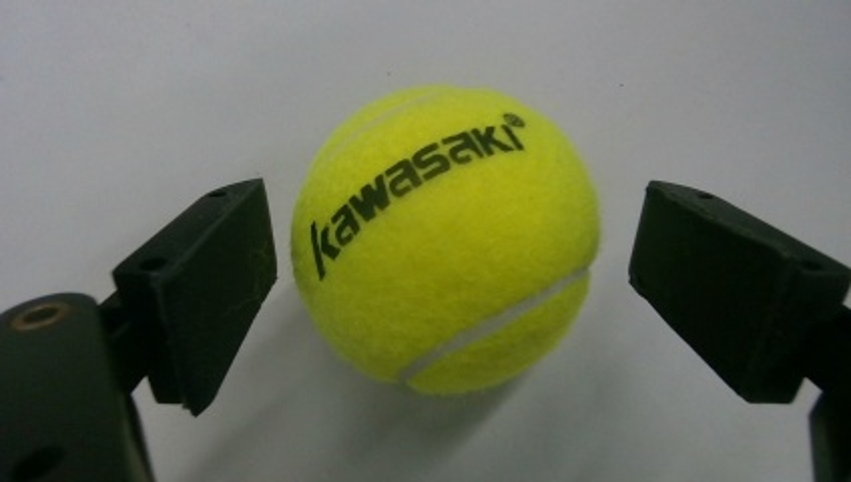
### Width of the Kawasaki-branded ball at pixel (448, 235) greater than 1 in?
Yep

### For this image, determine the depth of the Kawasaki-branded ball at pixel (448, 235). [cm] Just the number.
6.9

